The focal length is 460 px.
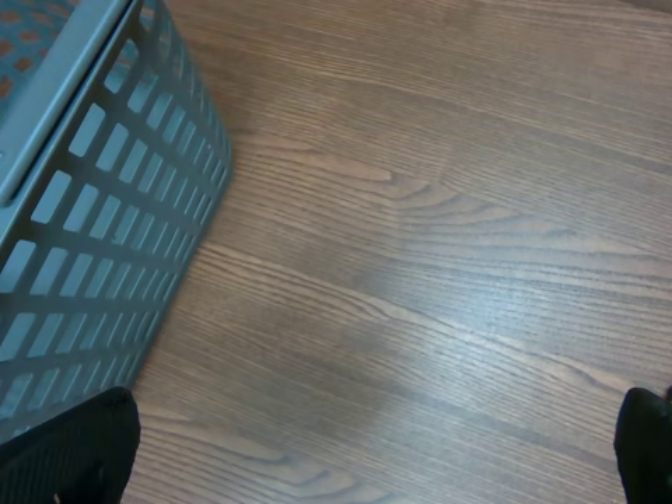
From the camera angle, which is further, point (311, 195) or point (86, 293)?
point (311, 195)

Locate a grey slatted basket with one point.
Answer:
(45,210)

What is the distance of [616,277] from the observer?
1.347 ft

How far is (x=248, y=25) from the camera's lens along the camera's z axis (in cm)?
49.7

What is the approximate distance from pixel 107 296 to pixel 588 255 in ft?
1.337

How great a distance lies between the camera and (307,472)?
41.5 centimetres

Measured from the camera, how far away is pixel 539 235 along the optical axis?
42.5 centimetres

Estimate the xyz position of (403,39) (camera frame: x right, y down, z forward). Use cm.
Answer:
(7.2, -22.4, 47.5)

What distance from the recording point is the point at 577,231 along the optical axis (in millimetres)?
422

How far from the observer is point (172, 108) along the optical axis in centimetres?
29.3

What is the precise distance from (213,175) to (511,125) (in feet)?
0.960

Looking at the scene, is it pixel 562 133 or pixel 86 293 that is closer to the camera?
pixel 86 293

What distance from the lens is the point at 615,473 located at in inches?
3.27

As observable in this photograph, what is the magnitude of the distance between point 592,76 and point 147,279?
463 millimetres

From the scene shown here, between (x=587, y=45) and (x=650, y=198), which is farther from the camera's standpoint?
(x=587, y=45)

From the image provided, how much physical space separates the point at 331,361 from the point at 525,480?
20.4 cm

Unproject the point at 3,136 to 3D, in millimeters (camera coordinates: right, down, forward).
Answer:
(-133, -47, 192)

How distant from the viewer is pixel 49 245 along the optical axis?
23.6 cm
